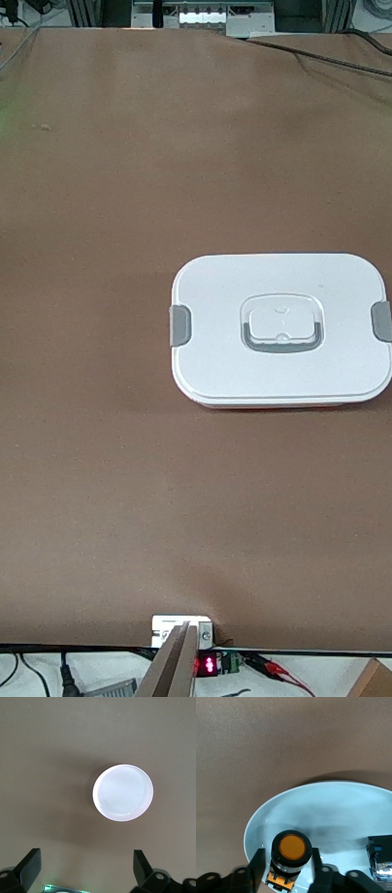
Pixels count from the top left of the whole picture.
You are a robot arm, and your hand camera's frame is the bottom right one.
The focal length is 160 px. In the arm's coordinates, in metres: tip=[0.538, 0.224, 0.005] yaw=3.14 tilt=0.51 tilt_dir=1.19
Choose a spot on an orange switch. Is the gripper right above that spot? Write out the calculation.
Orange switch: at (291, 847)
Where the gripper would land: (288, 856)
Gap right in the image: about 0.008 m
Gap up in the image: about 0.035 m
Image right, in the arm's axes = (cos(yaw), sin(yaw)) = (cos(3.14), sin(3.14)) = (-1.000, 0.002)
Image up, in the arm's axes = (-sin(yaw), cos(yaw)) = (-0.002, -1.000)
Move = gap right * image right + gap up * image up = 0.008 * (-1.000, 0.002) + 0.035 * (-0.002, -1.000) = (-0.008, -0.035) m
Goal = tip + move = (0.538, 0.224) + (-0.008, -0.035) = (0.530, 0.189) m
Length of the move = sqrt((-0.008)^2 + (-0.035)^2) = 0.036 m
Lined up (within 0.02 m)? 0.036 >= 0.02, so no
